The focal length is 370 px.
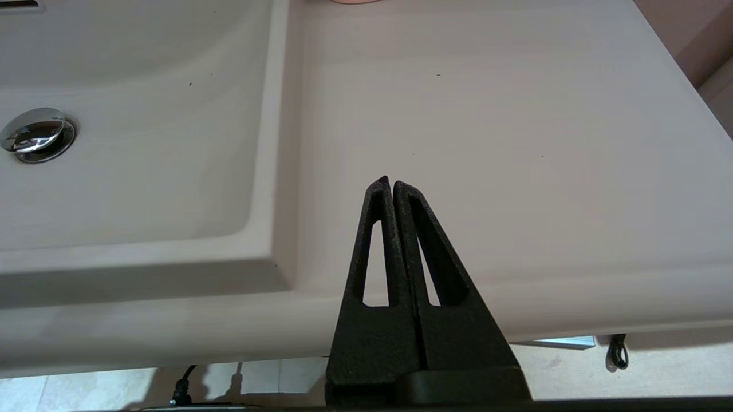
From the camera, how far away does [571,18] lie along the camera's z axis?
0.377 metres

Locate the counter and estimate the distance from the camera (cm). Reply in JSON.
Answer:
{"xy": [516, 143], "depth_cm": 30.0}

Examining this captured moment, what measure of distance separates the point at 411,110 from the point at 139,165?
0.879 feet

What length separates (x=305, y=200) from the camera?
0.926 feet

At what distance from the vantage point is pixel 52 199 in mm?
347

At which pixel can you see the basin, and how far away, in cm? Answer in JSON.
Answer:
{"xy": [143, 171], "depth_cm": 35.3}

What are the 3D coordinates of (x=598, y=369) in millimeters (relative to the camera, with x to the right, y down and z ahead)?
(571, 403, 908)

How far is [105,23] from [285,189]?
327 mm

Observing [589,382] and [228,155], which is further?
[589,382]

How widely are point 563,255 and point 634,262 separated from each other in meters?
0.046

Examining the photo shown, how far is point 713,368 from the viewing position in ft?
3.029

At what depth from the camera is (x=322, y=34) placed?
38.0 cm

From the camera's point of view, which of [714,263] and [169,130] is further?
[169,130]

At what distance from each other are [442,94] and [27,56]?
18.39 inches

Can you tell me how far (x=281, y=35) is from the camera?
0.310 m

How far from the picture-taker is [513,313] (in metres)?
0.232

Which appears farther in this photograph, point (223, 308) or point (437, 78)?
point (437, 78)

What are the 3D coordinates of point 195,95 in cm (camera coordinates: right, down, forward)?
(-18.8, -12.2, 40.0)

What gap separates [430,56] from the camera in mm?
358
